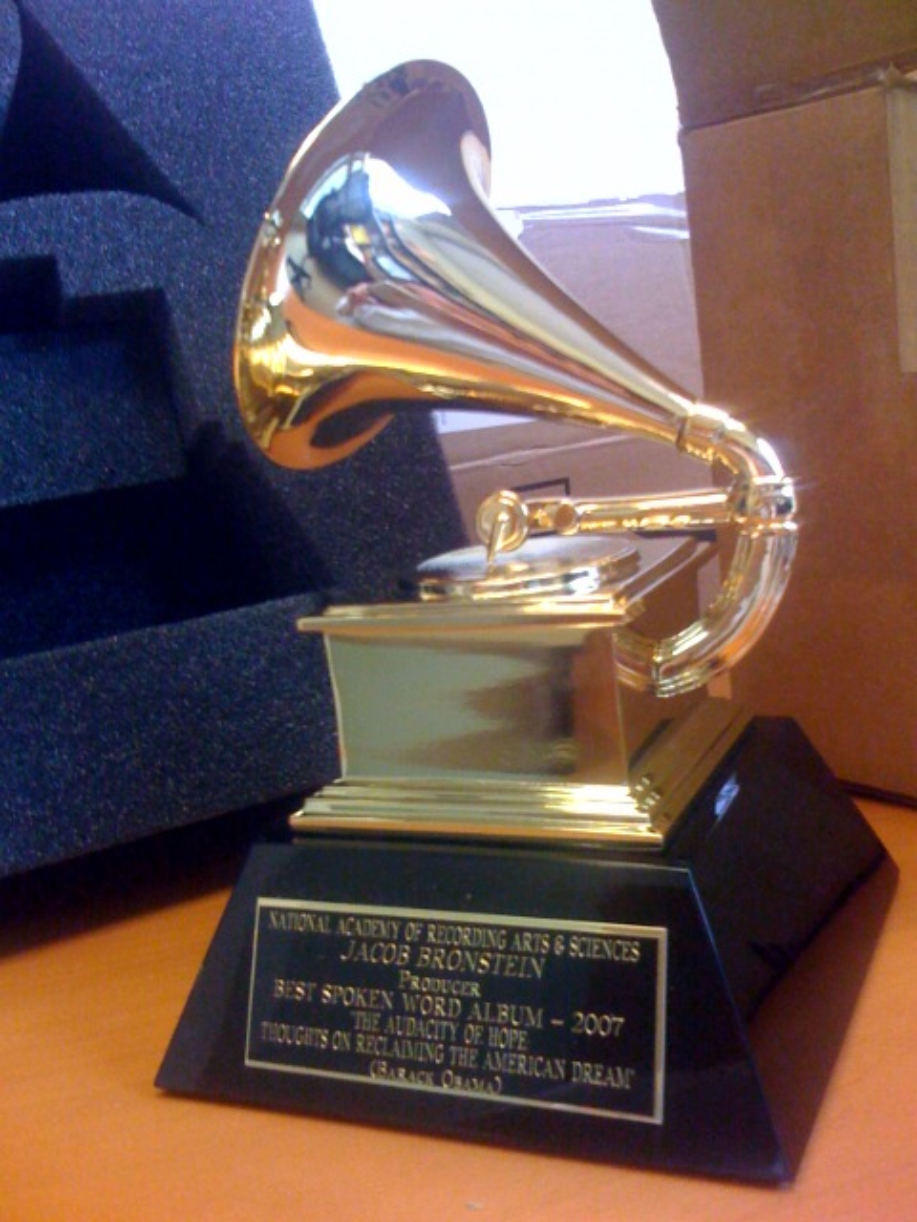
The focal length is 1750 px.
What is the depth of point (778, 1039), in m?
0.37
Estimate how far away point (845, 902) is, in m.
0.43
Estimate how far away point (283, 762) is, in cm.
48.7
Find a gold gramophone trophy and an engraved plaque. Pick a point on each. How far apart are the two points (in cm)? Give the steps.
Gold gramophone trophy: pixel (511, 711), depth ≈ 37.9 cm
Engraved plaque: pixel (463, 1005), depth ≈ 36.4 cm
Difference in the image plane ≈ 6.1 cm
Depth difference = 37.9 − 36.4 = 1.5 cm
Total distance = √(difference in the image plane² + depth difference²) = √(6.1² + 1.5²) = 6.3 cm
